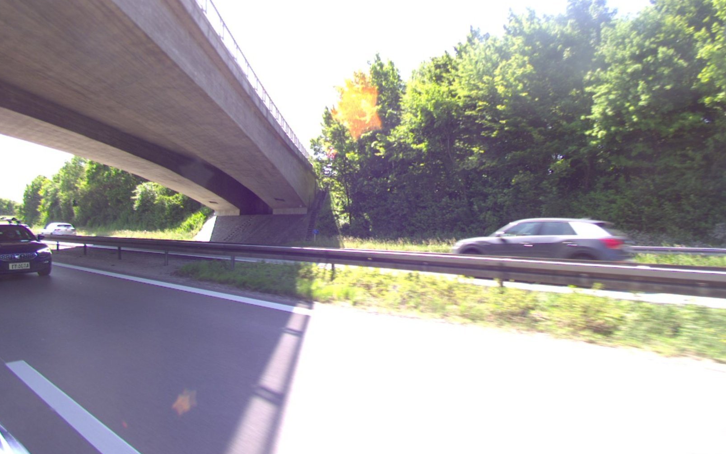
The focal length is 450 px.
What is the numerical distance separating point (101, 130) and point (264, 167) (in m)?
9.93

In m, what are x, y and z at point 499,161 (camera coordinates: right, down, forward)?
(9.13, -4.27, 30.22)

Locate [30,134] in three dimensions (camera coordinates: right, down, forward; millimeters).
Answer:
(-18207, -4907, 24331)

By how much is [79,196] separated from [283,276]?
80.8 metres

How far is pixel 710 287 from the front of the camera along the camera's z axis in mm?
5446

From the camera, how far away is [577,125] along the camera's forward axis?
2595 centimetres

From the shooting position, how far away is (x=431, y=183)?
34.6 metres

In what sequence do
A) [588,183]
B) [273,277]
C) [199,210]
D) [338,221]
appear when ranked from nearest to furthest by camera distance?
[273,277] < [588,183] < [338,221] < [199,210]

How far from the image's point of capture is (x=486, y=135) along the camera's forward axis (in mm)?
33922

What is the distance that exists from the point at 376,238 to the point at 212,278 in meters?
26.3

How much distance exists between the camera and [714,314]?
559 centimetres

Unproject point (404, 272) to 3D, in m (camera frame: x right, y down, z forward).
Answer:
(0.86, 0.90, 9.30)

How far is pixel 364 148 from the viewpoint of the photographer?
39.7m

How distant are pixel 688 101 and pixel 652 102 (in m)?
1.70

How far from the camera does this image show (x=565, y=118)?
93.7 feet

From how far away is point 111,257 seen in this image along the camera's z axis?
20.1m

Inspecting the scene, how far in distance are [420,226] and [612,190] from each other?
13.1 m

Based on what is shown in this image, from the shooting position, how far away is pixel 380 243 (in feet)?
117

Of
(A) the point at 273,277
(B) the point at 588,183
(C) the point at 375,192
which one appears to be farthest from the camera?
(C) the point at 375,192

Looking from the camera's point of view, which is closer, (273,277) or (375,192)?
(273,277)

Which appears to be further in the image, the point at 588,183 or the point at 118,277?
the point at 588,183

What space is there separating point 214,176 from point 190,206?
18140 millimetres

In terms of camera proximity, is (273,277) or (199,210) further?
(199,210)
